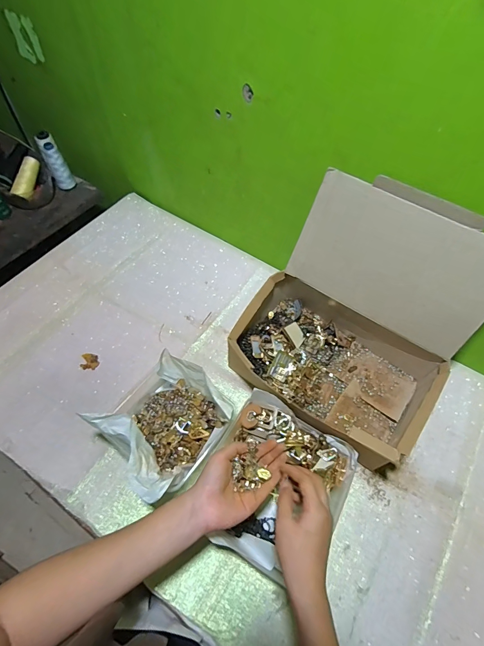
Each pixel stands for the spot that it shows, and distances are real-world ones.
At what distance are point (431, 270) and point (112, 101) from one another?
27.74 inches

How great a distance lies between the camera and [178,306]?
704 millimetres

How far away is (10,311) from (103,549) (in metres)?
0.55

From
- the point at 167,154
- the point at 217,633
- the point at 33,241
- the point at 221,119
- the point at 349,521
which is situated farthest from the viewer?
the point at 33,241

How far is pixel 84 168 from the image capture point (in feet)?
2.98

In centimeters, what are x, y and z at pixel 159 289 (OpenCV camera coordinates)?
(-18.0, -7.3, 72.8)

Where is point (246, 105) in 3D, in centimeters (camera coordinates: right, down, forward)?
(0.8, -34.5, 52.8)

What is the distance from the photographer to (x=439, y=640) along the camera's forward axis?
1.393 feet

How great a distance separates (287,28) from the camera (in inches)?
16.61

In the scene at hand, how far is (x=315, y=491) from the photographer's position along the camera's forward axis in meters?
0.37

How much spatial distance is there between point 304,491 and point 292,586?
8.8 centimetres

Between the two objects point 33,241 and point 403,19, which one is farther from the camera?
point 33,241

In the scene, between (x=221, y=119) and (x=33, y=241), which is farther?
(x=33, y=241)

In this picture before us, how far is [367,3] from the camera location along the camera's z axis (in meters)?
0.36

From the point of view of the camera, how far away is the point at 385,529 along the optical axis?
0.49 metres

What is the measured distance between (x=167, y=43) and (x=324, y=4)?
0.27 meters

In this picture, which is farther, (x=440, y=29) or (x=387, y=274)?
(x=387, y=274)

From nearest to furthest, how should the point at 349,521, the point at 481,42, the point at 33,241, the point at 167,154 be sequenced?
the point at 481,42
the point at 349,521
the point at 167,154
the point at 33,241

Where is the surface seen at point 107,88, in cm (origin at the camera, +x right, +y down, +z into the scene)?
(-27.1, -47.5, 68.2)

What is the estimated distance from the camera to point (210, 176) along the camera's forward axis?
2.234 ft

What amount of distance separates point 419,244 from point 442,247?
31 mm

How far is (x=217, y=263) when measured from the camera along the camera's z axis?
2.508ft

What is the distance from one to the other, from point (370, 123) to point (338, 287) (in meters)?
0.25
